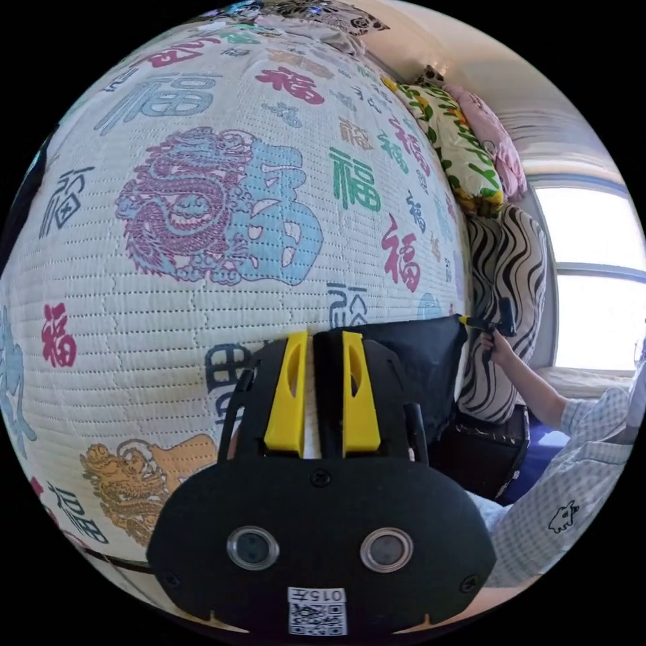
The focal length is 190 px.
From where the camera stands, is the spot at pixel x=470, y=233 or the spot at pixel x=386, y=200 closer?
the spot at pixel x=386, y=200
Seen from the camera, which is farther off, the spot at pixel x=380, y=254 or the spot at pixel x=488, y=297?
the spot at pixel x=488, y=297
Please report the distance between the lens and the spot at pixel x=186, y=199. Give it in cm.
10.5 centimetres
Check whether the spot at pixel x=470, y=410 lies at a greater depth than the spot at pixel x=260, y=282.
yes
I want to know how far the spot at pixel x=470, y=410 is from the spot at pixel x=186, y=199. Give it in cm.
101.6 centimetres
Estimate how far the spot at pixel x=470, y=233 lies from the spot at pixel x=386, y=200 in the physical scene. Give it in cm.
94.2 centimetres
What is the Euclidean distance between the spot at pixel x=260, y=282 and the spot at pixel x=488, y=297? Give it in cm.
109.8 centimetres
